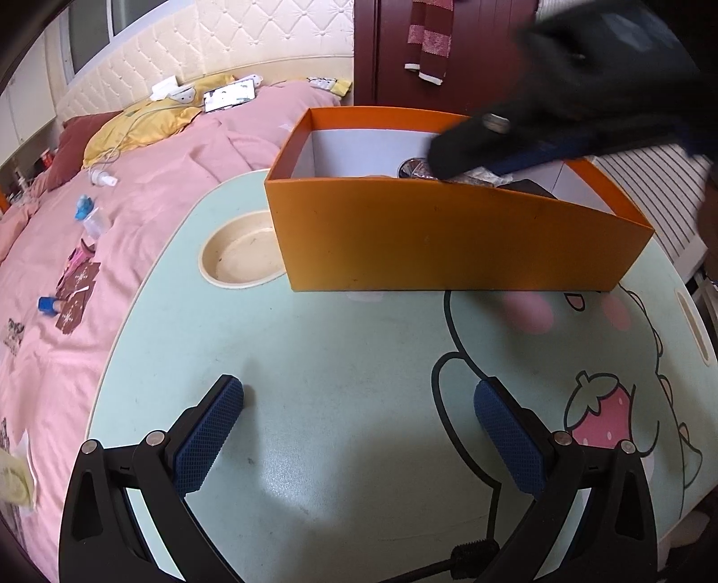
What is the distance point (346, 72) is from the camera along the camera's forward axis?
0.628m

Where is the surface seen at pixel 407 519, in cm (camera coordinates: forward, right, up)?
(7.8, 1.9, -8.3)

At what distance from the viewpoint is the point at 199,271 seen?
15.8 centimetres

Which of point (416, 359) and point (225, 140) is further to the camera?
point (225, 140)

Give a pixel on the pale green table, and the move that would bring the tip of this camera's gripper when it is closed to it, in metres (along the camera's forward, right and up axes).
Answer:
(313, 340), offset (-0.002, -0.020, 0.016)

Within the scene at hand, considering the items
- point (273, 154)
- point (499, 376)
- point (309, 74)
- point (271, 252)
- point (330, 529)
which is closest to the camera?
point (330, 529)

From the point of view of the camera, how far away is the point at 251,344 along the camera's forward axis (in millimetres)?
126

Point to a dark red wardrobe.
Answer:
(471, 54)

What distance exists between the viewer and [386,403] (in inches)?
4.32

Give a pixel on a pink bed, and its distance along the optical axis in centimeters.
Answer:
(157, 189), 32.8 centimeters

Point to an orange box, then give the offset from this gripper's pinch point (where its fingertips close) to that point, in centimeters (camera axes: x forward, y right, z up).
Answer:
(448,237), offset (-2.0, 4.0, 6.2)

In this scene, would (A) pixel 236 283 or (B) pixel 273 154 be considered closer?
(A) pixel 236 283

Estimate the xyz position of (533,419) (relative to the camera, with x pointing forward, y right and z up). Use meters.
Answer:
(0.071, 0.058, -0.039)

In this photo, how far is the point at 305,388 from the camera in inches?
4.47

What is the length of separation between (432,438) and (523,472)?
0.044 meters

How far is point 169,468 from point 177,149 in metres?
0.621

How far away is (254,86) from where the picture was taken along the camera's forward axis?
1.900ft

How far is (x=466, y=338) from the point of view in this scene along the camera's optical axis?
0.422ft

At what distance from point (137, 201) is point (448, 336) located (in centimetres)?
47.2

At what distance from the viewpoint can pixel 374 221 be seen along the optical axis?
4.13 inches

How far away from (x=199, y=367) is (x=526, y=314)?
0.178m
